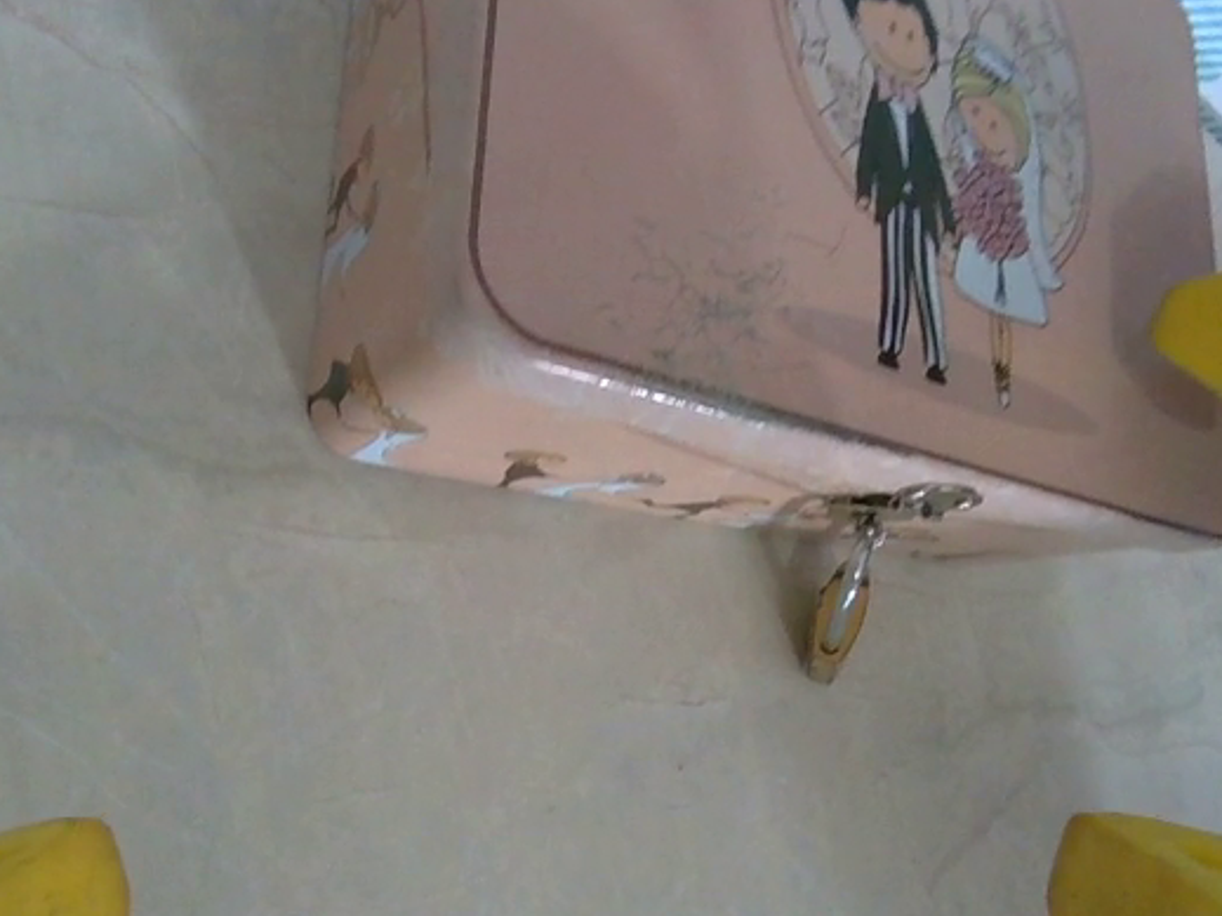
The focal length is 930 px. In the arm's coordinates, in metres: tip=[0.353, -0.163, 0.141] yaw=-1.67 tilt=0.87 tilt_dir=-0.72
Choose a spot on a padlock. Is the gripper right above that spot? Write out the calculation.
Padlock: pixel (844, 603)
Spot straight below the gripper: (250, 796)
Offset right in the picture ~ 0.146 m
Offset up in the picture ~ 0.046 m
Picture right, in the arm's axes = (cos(yaw), sin(yaw)) = (cos(-1.67), sin(-1.67)) = (-0.099, -0.995)
Picture up, in the arm's axes = (-sin(yaw), cos(yaw)) = (0.995, -0.099)
Move = offset right * picture right + offset up * picture up = 0.146 * (-0.099, -0.995) + 0.046 * (0.995, -0.099) = (0.031, -0.150) m
Target = tip + move = (0.353, -0.163) + (0.031, -0.150) = (0.384, -0.313) m
Distance to move = sqrt(0.031**2 + (-0.150)**2) = 0.153 m
Lined up (within 0.02 m)? 0.153 >= 0.02, so no
